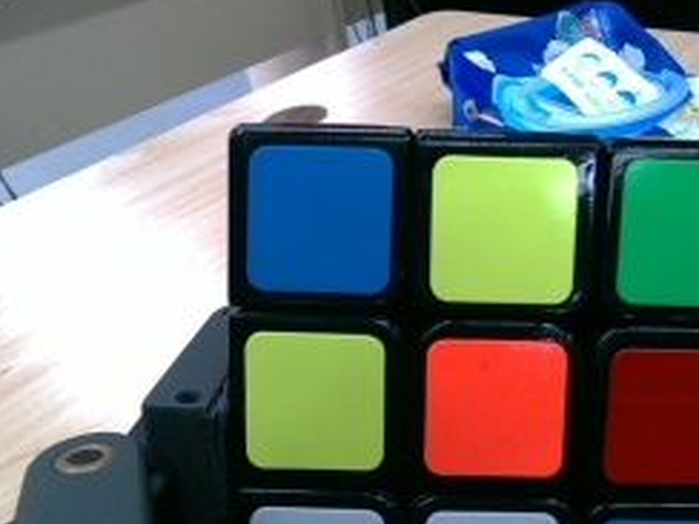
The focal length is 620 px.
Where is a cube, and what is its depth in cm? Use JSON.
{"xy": [499, 405], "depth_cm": 7.0}
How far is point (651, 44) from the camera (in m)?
0.363
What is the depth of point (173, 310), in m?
0.291
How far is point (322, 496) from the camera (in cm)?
7.2
